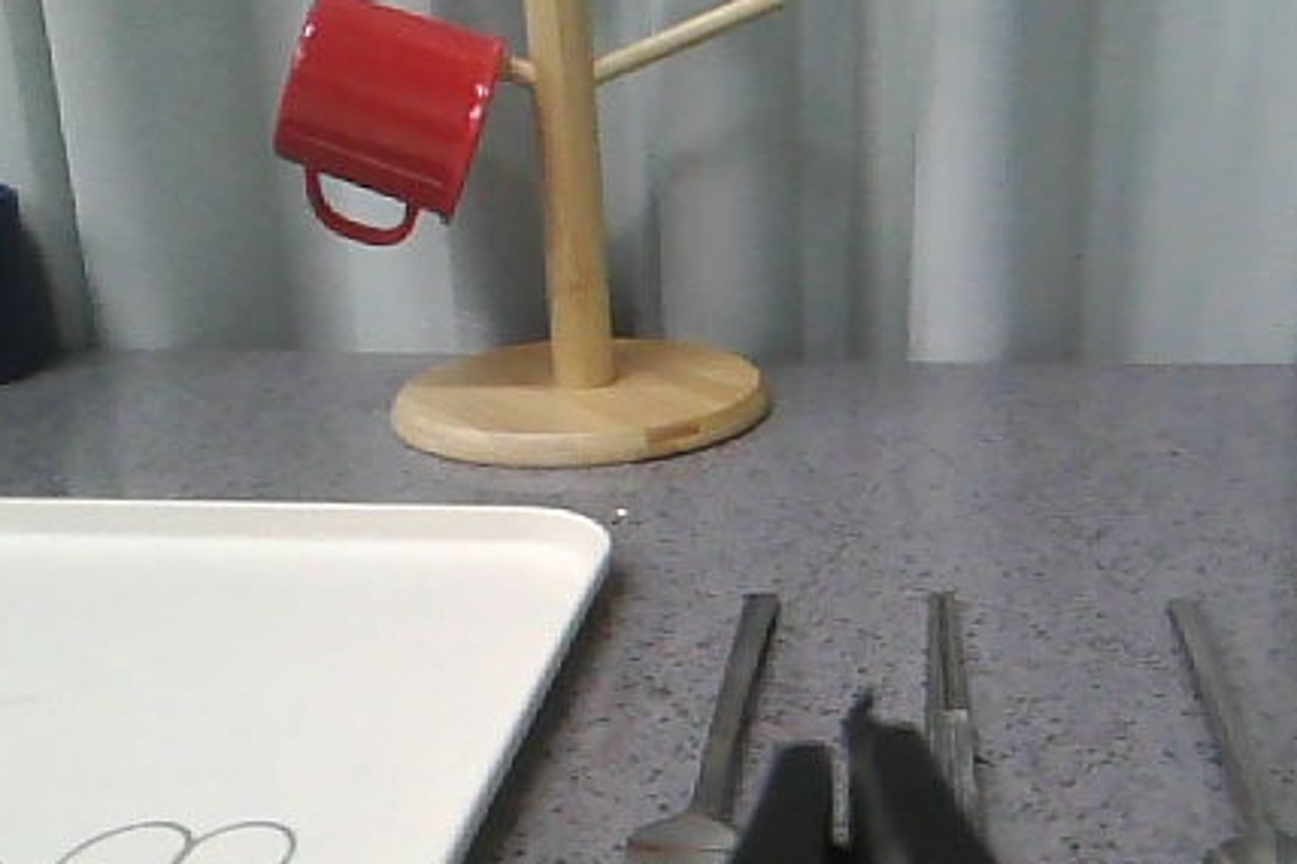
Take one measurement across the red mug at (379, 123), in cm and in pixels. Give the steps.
Real size: about 6.7 cm
Edges: (284, 93), (475, 154)
Size in the image = sqrt((475 - 284)^2 + (154 - 93)^2) = 201 px
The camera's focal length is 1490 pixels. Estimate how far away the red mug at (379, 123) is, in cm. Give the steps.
Depth = focal length * real size / size in the image = 1490 * 6.7 / 201 = 49.7 cm
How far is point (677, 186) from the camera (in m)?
0.672
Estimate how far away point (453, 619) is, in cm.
42.0
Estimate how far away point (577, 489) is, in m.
0.527
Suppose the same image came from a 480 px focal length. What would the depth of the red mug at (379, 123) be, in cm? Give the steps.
Depth = focal length * real size / size in the image = 480 * 6.7 / 201 = 16.0 cm
